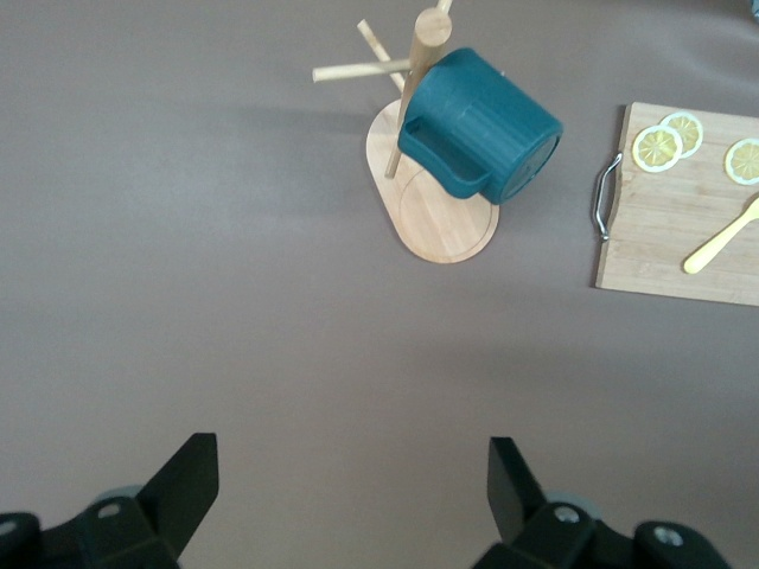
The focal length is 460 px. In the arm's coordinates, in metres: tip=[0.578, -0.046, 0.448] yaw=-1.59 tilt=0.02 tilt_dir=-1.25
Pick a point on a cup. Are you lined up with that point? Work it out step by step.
Cup: pixel (479, 123)
Where the gripper would land: (369, 308)
Gap right in the image ~ 0.084 m
Gap up in the image ~ 0.165 m
Image right, in the arm's axes = (cos(yaw), sin(yaw)) = (cos(-1.59), sin(-1.59)) = (-0.019, -1.000)
Image up, in the arm's axes = (-sin(yaw), cos(yaw)) = (1.000, -0.019)
Move = gap right * image right + gap up * image up = 0.084 * (-0.019, -1.000) + 0.165 * (1.000, -0.019) = (0.163, -0.087) m
New position = tip + move = (0.578, -0.046) + (0.163, -0.087) = (0.741, -0.133) m
Length of the move = sqrt(0.163**2 + (-0.087)**2) = 0.185 m
Lined up (within 0.02 m)? 0.185 >= 0.02, so no
